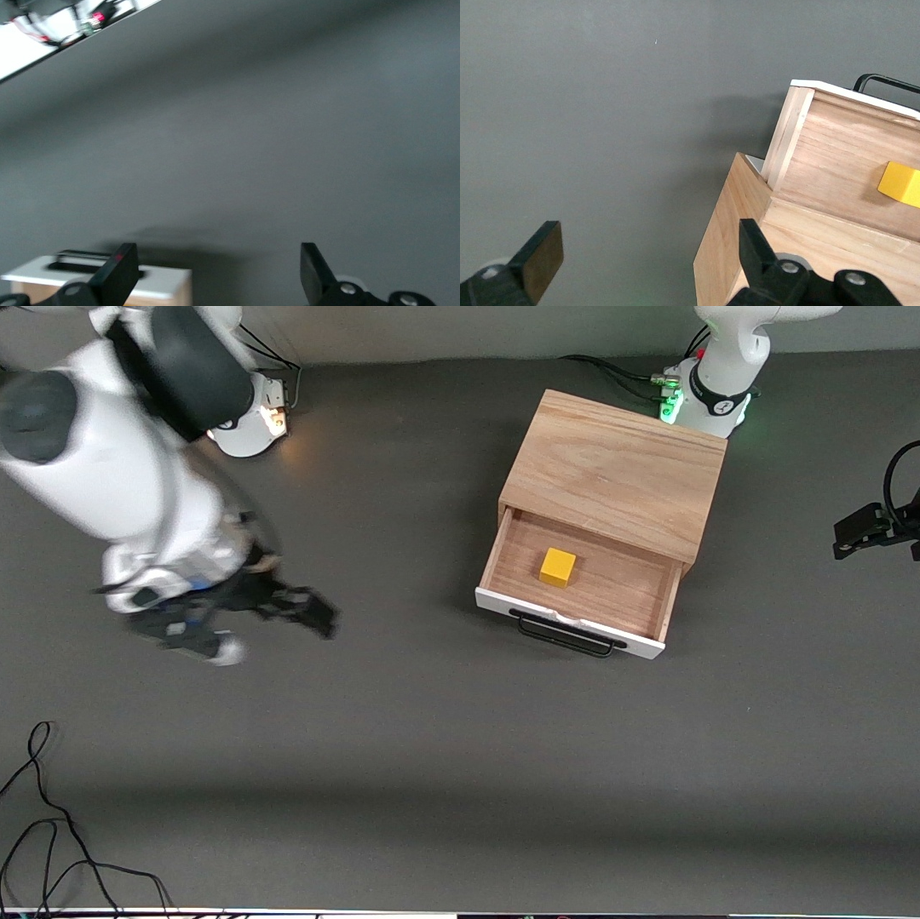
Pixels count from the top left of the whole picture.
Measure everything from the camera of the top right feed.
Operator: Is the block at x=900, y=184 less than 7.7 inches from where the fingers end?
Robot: No
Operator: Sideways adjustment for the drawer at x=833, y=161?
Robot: 10.0 inches right
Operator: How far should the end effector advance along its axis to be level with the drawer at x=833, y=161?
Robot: About 11.4 inches
